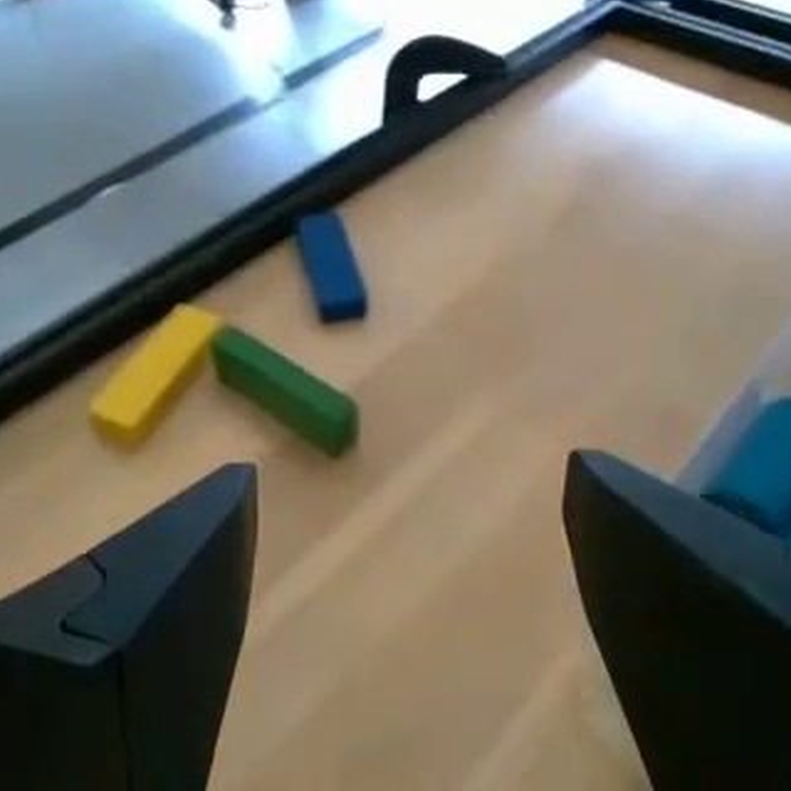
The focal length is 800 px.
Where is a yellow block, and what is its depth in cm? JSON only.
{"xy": [142, 391], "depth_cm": 35.8}
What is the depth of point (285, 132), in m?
2.201
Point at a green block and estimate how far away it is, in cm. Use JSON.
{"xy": [317, 411], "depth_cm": 33.9}
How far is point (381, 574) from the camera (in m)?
0.310
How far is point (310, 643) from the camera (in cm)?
29.2
